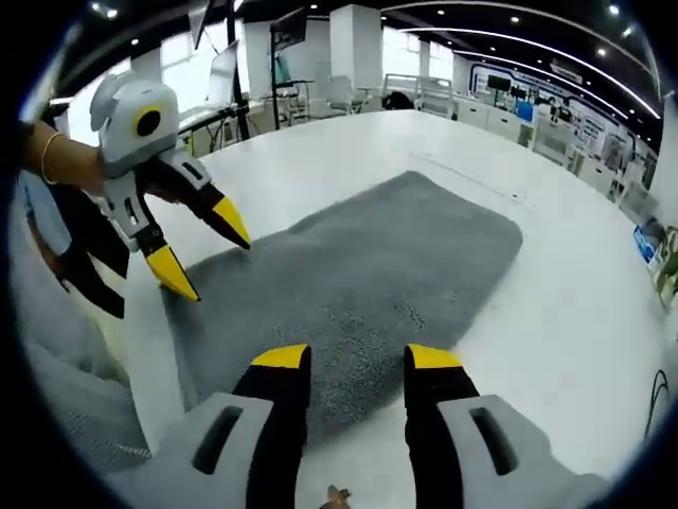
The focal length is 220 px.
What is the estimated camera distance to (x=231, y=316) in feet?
0.513

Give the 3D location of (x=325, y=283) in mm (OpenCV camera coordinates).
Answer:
(-22, 32, 193)

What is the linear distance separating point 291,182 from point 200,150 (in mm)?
2859

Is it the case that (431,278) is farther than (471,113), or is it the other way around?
(471,113)

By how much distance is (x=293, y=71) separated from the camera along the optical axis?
3464 millimetres

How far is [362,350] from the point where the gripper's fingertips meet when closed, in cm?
2.5

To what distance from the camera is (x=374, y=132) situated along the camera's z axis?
57.0 cm

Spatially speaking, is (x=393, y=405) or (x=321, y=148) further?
(x=321, y=148)

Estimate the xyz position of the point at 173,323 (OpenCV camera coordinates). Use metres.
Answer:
(-0.156, 0.067, 0.141)

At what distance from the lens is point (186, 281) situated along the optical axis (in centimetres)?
13.1

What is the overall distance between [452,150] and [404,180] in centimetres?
25.8

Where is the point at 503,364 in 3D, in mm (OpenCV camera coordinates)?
(123, 94, 130)

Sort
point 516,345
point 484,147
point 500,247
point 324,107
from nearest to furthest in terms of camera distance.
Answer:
point 516,345, point 500,247, point 484,147, point 324,107

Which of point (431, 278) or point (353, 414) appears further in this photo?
point (431, 278)

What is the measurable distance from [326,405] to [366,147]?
471mm

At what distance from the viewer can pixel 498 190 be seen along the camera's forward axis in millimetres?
330

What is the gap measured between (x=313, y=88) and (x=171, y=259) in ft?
16.858

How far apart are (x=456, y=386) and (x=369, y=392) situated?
78mm

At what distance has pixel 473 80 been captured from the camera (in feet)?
14.936

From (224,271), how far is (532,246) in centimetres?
36.6

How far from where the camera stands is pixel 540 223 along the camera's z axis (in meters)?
0.262

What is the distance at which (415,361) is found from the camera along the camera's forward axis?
8.6 centimetres

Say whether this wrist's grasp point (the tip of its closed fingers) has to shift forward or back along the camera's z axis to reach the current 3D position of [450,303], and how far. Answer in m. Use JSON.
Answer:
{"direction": "forward", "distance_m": 0.048}

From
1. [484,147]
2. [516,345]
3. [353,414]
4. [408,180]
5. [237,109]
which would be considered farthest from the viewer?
[237,109]

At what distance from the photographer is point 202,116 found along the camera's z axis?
0.530 meters

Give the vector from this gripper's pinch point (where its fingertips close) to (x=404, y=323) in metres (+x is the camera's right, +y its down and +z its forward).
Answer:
(0.030, 0.004, 0.035)

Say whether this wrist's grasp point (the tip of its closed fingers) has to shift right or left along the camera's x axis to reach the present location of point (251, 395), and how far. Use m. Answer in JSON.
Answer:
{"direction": "left", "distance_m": 0.046}
